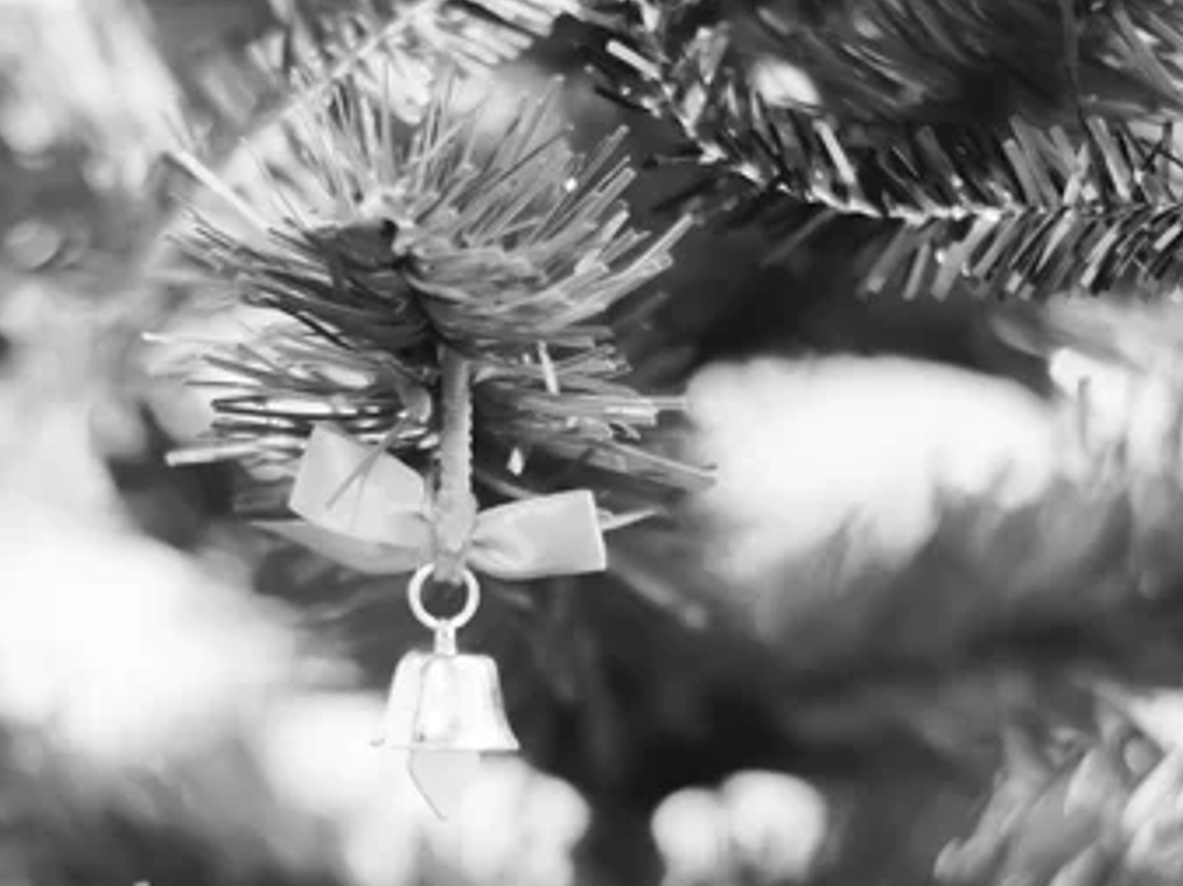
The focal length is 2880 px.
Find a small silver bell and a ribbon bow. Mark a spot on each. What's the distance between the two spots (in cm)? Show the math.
Small silver bell: at (446, 705), depth ≈ 41.8 cm
Ribbon bow: at (400, 527), depth ≈ 42.7 cm
Gap across the image ≈ 2.7 cm
Depth gap = 42.7 - 41.8 = 0.9 cm
Total distance = sqrt(gap across the image^2 + depth gap^2) = sqrt(2.7^2 + 0.9^2) = 2.8 cm
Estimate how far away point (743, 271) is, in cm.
51.2
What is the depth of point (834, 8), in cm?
48.9
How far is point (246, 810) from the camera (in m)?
0.527
